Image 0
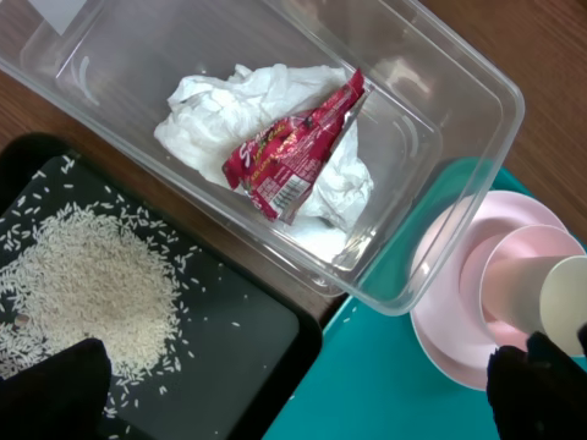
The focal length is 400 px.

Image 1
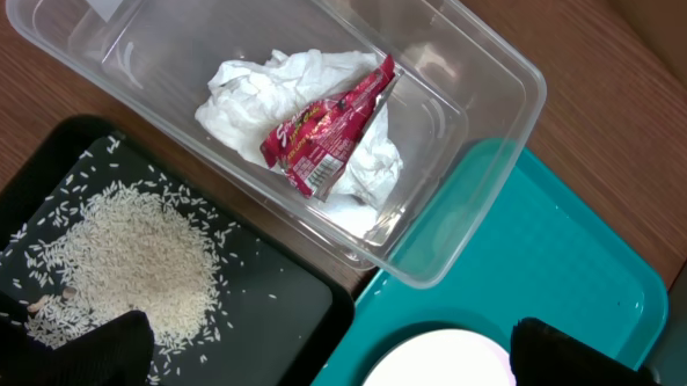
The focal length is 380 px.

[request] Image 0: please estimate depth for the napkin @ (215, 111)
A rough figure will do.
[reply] Measured from the camera, the napkin @ (215, 111) is 0.30 meters away.
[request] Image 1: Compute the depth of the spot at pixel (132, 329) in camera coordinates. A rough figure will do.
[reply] In camera coordinates, the spot at pixel (132, 329) has a depth of 0.08 meters.
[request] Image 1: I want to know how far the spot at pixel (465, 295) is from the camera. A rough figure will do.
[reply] The spot at pixel (465, 295) has a depth from the camera of 0.38 meters.
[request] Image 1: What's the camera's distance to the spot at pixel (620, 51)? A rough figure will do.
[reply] The picture puts the spot at pixel (620, 51) at a depth of 0.43 meters.
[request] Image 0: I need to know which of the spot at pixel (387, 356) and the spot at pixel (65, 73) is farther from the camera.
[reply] Measured from the camera, the farther of the spot at pixel (387, 356) and the spot at pixel (65, 73) is the spot at pixel (387, 356).
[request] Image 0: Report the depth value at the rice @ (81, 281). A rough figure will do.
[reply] The rice @ (81, 281) has a depth from the camera of 0.31 meters.
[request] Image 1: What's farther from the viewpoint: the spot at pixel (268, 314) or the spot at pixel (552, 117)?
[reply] Depth comparison of the spot at pixel (268, 314) and the spot at pixel (552, 117): the farther is the spot at pixel (552, 117).
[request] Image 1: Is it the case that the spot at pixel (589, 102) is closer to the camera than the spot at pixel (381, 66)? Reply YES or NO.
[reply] NO
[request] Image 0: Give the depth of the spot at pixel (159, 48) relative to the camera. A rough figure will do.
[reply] Relative to the camera, the spot at pixel (159, 48) sits at a depth of 0.33 meters.
